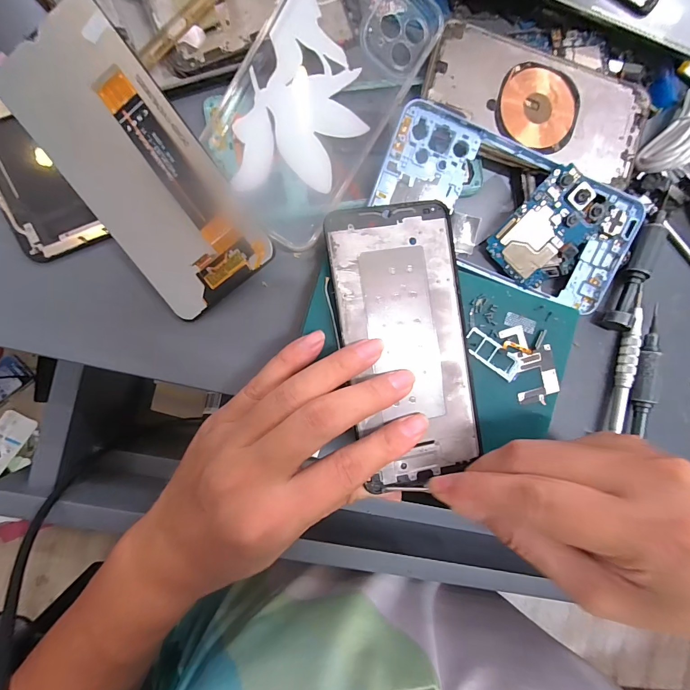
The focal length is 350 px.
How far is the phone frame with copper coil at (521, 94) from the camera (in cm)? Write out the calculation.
Endpoints: (429, 62), (639, 139)
Physical span: about 13.7 cm
Span in the image = sqrt((639 - 429)^2 + (139 - 62)^2) = 224 px
Distance = focal length * physical span / span in the image = 350 * 13.7 / 224 = 21.4 cm
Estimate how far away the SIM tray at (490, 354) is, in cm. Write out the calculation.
Endpoints: (467, 334), (519, 372)
Physical span: about 3.9 cm
Span in the image = sqrt((519 - 467)^2 + (372 - 334)^2) = 64 px
Distance = focal length * physical span / span in the image = 350 * 3.9 / 64 = 21.3 cm
